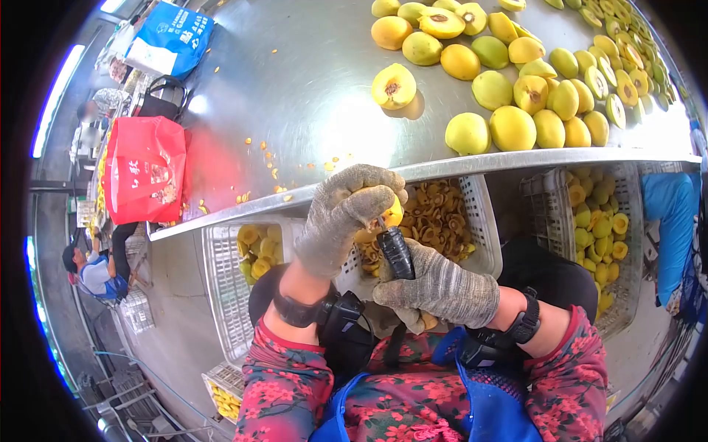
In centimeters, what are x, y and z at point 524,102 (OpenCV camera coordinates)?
(20.8, -16.4, 22.4)

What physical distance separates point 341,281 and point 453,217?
1.066ft

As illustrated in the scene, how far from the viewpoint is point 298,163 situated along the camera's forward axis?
337 mm

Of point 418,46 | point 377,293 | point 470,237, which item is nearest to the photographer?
point 377,293

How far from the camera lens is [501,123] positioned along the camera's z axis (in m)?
0.239

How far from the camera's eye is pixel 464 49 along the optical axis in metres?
0.242

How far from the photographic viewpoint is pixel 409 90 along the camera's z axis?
0.263 metres

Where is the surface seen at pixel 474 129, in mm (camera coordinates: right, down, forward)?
(128, -116, 245)

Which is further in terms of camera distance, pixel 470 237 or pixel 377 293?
pixel 470 237

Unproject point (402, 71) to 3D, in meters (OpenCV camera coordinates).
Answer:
(0.042, -0.208, 0.258)

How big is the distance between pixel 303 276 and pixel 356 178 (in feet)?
0.352

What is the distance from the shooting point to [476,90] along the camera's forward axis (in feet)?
0.849

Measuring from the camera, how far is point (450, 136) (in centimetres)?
26.2

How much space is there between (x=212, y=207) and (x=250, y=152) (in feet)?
0.487

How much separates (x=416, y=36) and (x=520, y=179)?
0.570m

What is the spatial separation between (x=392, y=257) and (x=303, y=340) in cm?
15.4

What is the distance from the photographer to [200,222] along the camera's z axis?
0.335 metres

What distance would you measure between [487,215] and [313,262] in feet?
1.134

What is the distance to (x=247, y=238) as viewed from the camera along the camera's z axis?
2.170ft

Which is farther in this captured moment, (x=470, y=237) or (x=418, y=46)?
(x=470, y=237)

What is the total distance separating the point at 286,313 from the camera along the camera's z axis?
222 millimetres

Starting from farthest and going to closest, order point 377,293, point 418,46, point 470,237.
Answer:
1. point 470,237
2. point 418,46
3. point 377,293

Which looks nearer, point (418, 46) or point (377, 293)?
point (377, 293)
